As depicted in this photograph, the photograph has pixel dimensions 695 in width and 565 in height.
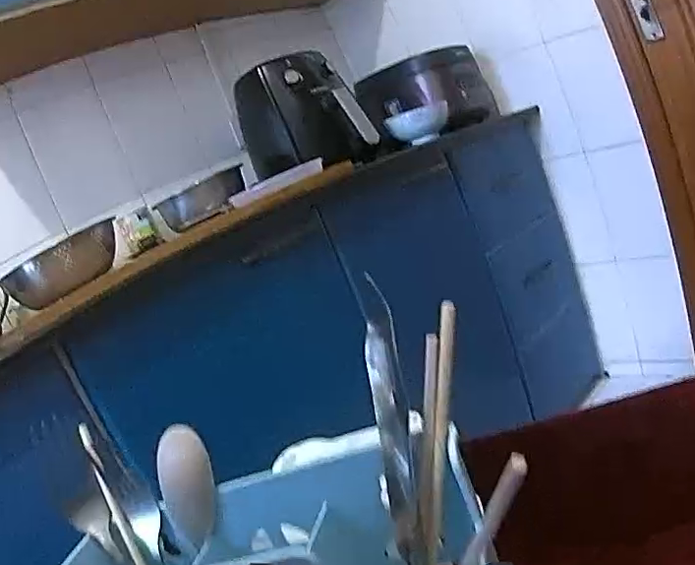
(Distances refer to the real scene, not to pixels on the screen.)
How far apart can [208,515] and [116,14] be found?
1.214 metres

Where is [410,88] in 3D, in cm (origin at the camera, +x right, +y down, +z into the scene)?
(14.5, -47.8, 141.1)

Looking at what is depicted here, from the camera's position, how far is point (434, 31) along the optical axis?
1601 millimetres

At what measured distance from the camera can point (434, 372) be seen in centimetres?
22.5

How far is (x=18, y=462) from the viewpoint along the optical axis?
62.8cm

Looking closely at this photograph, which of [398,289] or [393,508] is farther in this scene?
[398,289]

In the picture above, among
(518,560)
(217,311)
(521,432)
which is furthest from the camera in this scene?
(217,311)

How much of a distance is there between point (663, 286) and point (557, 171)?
0.411 m

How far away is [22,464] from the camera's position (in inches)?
24.81

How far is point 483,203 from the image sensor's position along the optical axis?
131.9cm

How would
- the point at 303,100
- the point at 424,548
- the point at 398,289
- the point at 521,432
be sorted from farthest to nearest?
the point at 303,100, the point at 398,289, the point at 521,432, the point at 424,548

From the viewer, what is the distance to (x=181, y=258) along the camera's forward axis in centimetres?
82.0

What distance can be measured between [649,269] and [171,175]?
122.3 centimetres

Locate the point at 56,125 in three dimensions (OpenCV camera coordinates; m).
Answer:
(-0.645, -0.384, 1.220)

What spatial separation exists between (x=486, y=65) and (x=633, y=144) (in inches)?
17.47

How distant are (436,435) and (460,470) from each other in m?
0.017

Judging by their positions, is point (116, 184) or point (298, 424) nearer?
point (298, 424)

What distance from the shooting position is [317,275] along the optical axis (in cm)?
97.9

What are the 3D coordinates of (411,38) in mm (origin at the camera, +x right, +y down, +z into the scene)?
(173, -721, 1658)

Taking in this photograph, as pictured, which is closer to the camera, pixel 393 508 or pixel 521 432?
pixel 393 508

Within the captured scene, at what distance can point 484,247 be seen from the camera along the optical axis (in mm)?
1303

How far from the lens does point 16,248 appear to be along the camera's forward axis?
1.130m

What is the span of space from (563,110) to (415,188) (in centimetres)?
57.2
